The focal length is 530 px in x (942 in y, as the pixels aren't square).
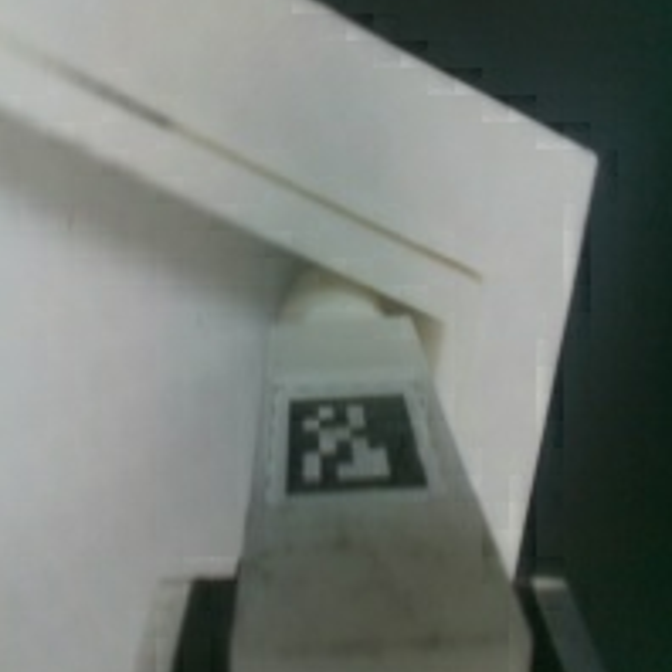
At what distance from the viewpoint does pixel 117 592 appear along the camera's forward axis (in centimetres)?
14.9

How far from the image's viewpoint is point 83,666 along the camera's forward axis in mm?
151

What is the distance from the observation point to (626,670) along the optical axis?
16.9cm

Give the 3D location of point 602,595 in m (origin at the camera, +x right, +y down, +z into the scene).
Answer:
(0.080, 0.044, 0.165)

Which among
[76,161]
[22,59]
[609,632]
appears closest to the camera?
[22,59]

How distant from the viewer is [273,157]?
0.363ft

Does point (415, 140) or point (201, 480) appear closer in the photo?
point (415, 140)

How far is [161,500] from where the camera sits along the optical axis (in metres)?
0.146

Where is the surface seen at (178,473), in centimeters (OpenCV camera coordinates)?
(-4.3, 2.1, 14.6)

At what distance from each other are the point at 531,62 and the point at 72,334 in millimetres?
125

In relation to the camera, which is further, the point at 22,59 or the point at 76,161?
the point at 76,161

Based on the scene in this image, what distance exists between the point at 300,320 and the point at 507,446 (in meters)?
0.050

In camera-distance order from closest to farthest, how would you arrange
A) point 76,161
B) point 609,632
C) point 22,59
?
point 22,59, point 76,161, point 609,632

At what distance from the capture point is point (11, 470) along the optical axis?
0.463 feet

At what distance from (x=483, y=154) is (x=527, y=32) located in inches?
1.50

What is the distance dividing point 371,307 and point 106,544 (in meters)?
0.083

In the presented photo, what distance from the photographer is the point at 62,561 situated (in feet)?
0.479

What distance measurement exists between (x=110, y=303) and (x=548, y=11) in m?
0.120

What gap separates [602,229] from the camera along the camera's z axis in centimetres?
14.9

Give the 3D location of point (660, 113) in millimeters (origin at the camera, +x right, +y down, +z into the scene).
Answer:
(87, -34, 146)

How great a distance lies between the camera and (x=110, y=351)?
13.9cm

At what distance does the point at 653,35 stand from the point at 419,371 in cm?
9.6

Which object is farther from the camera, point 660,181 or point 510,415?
point 660,181
